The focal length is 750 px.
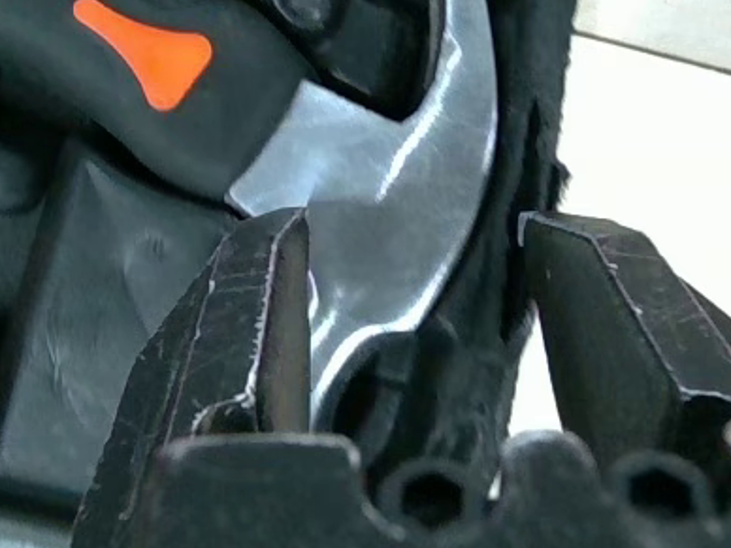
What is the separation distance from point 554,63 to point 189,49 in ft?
0.207

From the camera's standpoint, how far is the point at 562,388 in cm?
9.4

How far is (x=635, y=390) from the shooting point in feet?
0.234

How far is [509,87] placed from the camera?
0.419 ft

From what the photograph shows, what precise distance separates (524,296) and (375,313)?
0.97 inches

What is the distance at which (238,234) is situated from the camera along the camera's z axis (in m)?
0.101

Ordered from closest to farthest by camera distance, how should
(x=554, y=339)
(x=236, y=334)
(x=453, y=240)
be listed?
(x=236, y=334), (x=554, y=339), (x=453, y=240)

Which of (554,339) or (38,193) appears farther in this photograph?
(38,193)

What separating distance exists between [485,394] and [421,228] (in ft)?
0.093

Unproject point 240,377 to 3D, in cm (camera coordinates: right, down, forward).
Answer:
(-1.1, 0.9, 6.6)

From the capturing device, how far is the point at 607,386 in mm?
77

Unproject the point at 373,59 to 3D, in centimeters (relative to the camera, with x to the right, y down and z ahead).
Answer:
(0.2, -4.0, 13.7)

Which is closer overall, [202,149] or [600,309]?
[600,309]

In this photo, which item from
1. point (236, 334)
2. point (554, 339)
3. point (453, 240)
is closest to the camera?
point (236, 334)

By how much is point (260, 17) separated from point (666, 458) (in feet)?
0.319

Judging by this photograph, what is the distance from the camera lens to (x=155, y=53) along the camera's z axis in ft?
0.386

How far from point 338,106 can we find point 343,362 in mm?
42

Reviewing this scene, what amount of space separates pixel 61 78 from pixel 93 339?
4.2 centimetres

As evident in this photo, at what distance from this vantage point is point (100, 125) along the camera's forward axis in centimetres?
12.2

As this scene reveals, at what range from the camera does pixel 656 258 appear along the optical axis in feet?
0.268

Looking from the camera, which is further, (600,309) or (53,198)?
(53,198)

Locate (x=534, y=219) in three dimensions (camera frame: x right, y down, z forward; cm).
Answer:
(2.6, -0.8, 11.2)

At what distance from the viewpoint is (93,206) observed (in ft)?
0.393
